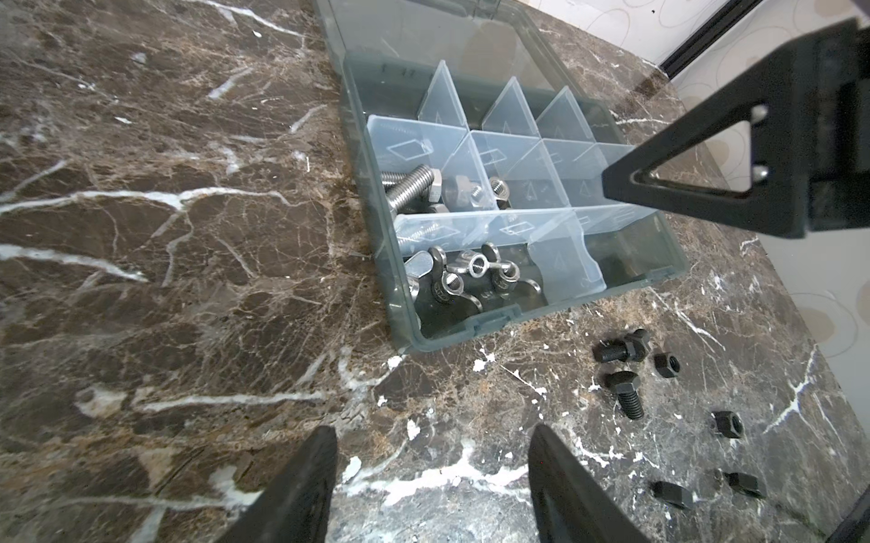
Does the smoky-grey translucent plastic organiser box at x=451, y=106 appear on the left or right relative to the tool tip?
Right
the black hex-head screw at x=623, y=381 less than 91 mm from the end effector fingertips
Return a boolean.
False
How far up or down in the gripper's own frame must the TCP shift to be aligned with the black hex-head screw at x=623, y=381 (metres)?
Down: 0.103 m
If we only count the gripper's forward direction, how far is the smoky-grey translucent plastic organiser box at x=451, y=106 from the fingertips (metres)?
0.195 m
